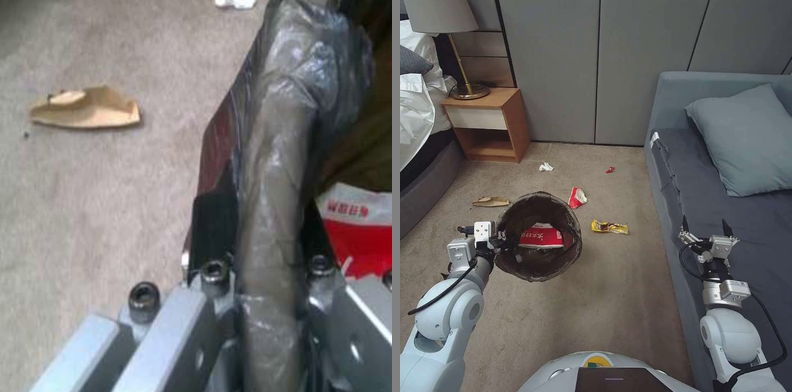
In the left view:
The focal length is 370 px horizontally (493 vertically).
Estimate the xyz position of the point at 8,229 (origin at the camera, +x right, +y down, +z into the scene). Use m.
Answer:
(-0.329, 0.044, 0.666)

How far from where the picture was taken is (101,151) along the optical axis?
74.4cm

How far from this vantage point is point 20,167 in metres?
0.736

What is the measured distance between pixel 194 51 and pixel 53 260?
478 millimetres

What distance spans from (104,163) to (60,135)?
4.81 inches

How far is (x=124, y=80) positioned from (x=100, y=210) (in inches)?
10.80

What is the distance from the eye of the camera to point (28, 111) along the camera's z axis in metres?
0.811

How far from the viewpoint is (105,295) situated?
58.4cm

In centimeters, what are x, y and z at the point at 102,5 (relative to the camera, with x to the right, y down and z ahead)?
(-25.3, -38.6, 98.8)

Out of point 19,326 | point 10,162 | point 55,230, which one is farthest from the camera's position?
point 10,162

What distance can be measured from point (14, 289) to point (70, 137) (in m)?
0.259

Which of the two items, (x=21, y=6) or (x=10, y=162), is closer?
(x=10, y=162)

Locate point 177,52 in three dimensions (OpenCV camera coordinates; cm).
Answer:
(-4.5, -25.7, 87.4)

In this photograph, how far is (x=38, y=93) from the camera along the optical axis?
2.754 ft

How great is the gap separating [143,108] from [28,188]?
0.257 m

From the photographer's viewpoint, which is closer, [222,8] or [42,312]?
[42,312]

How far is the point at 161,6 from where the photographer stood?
3.191ft

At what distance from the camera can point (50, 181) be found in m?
0.714

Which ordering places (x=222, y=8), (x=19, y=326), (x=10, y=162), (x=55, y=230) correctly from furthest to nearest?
(x=222, y=8) > (x=10, y=162) > (x=55, y=230) > (x=19, y=326)

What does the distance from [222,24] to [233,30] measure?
3.5 cm

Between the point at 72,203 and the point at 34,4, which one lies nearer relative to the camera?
the point at 72,203

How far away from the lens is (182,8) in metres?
0.959

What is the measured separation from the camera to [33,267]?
2.055ft
